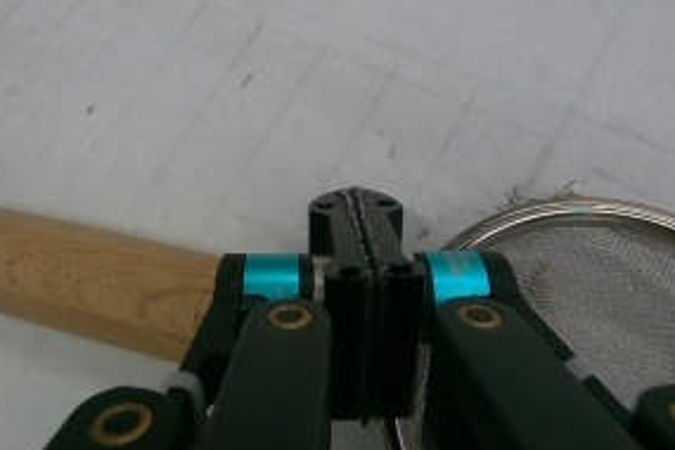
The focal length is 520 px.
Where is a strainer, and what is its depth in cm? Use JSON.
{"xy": [669, 313], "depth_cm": 9.2}
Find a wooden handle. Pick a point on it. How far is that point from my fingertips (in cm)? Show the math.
Where the fingertips would meet: pixel (338, 245), depth ≈ 11.2 cm
Wooden handle: pixel (112, 287), depth ≈ 11.1 cm
Ahead = object depth − fingertip depth = 11.1 − 11.2 = -0.1 cm
Right of the fingertips ≈ -4.9 cm
Down from the fingertips ≈ 0.9 cm
Straight-line distance = √(ahead² + right² + down²) = √((-0.1)² + (-4.9)² + 0.9²) = 5.0 cm
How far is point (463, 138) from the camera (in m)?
0.12
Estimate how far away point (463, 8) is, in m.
0.13
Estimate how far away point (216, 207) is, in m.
0.12
